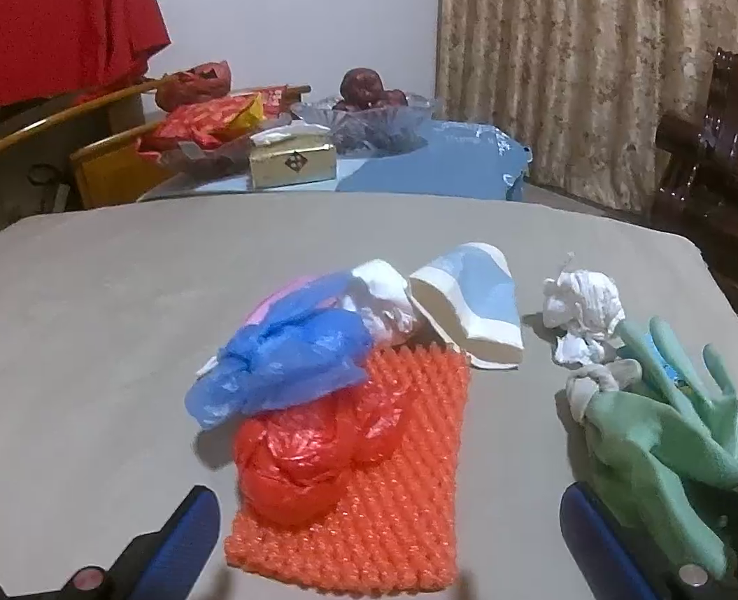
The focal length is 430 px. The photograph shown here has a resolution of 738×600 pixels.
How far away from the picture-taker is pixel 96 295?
1.254 feet

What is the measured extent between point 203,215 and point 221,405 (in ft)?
1.348

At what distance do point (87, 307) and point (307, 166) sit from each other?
345 millimetres

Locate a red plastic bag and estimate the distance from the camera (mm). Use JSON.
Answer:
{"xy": [300, 455], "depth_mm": 152}

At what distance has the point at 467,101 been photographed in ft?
7.489

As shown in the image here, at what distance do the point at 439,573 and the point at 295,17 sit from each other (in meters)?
2.076

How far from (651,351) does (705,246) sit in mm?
1132

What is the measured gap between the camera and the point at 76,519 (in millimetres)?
175

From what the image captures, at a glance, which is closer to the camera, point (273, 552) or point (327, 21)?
point (273, 552)

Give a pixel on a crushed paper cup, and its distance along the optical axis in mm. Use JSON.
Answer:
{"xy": [468, 308], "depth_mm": 270}

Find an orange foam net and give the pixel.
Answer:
(391, 476)

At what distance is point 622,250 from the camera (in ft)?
1.335

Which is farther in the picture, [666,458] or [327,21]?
[327,21]

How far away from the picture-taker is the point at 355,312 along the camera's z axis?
232 mm

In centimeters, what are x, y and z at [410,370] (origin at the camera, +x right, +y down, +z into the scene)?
(2.4, 4.0, 24.1)

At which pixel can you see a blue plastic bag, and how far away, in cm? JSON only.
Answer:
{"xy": [279, 371], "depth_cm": 16.8}

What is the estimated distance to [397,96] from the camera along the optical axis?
2.425ft

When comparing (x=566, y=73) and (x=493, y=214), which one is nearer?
(x=493, y=214)

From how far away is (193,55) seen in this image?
140.7 centimetres

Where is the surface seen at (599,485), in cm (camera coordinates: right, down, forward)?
(11.9, 9.2, 18.3)

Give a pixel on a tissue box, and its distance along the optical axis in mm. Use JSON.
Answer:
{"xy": [293, 161], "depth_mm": 574}

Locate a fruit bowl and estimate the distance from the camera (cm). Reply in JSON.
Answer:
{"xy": [370, 112], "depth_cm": 66.6}

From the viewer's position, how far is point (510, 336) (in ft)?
0.846
